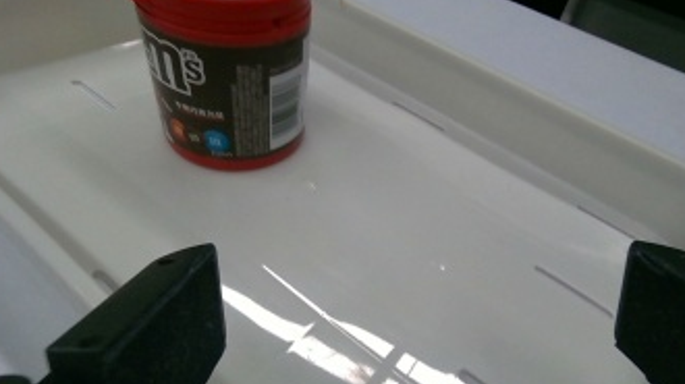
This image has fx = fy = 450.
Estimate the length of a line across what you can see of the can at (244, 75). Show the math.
Actual size ≈ 5.9 cm
Opposite edges: (152, 75), (306, 75)
Size in the image = 306 − 152 = 154 px
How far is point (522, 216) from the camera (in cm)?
21.6
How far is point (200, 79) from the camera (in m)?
0.17
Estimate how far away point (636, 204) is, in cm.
22.4
